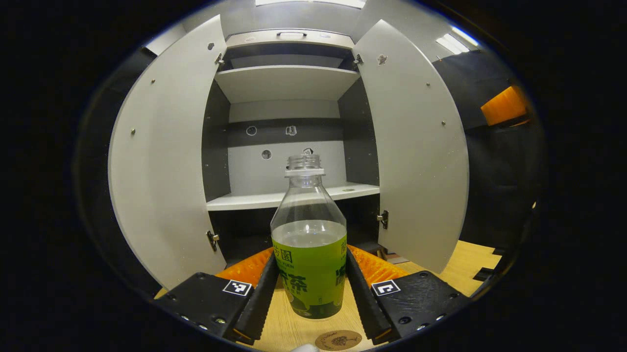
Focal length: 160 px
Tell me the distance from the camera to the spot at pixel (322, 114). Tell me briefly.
About 631 mm.
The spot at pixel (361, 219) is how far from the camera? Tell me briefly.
About 518 mm.
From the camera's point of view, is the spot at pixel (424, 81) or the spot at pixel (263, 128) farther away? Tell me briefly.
the spot at pixel (263, 128)
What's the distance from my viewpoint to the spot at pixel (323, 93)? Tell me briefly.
Roughly 571 mm from the viewpoint.
